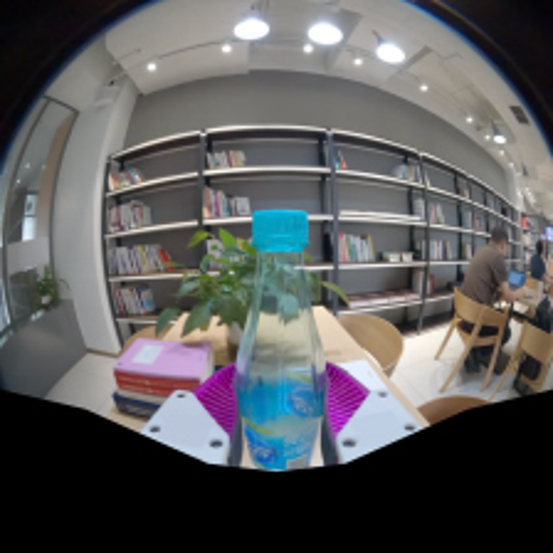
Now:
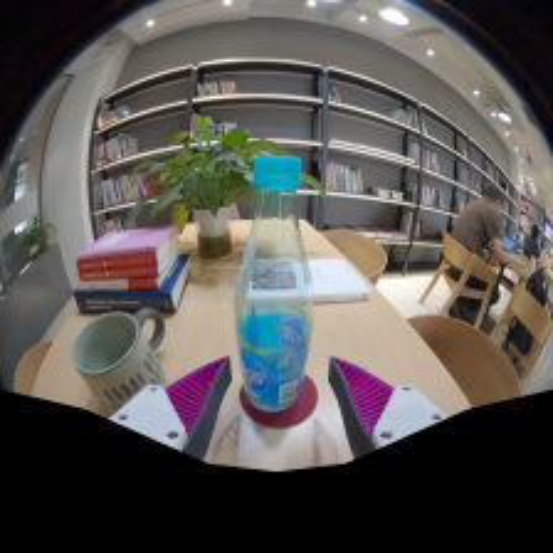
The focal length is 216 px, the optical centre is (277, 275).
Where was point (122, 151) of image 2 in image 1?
[135, 220]
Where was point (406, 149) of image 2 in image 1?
[411, 205]
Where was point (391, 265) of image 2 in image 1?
[406, 324]
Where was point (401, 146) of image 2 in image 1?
[406, 204]
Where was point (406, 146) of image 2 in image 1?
[411, 203]
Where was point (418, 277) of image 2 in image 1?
[433, 332]
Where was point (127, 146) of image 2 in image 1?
[140, 215]
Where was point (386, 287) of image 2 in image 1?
[402, 350]
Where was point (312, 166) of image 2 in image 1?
[324, 239]
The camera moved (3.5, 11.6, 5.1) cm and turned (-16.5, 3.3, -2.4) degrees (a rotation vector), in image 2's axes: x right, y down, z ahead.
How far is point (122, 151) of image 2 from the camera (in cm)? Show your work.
Match in image 1: (135, 220)
Lens distortion: too large to triangulate
Estimated depth ~ 128.7 cm
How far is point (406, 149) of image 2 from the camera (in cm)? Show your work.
Match in image 1: (411, 205)
Lens distortion: too large to triangulate
Estimated depth ~ 171.9 cm
